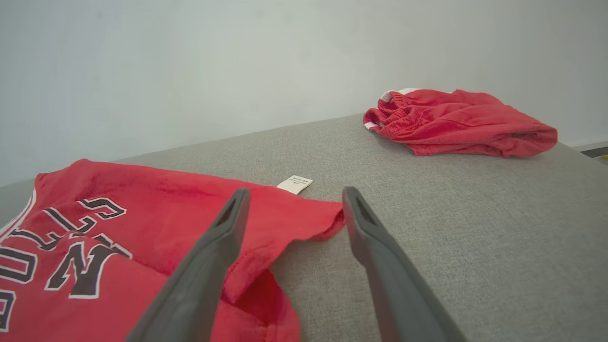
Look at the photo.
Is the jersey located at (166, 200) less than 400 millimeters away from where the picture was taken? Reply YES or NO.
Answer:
YES
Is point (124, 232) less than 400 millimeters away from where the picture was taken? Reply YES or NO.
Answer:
YES
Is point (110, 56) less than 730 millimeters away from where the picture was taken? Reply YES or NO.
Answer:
YES
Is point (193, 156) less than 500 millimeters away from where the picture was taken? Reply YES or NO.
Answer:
YES
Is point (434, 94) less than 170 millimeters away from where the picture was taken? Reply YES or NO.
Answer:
NO
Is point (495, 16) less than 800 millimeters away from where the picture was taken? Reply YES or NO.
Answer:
YES
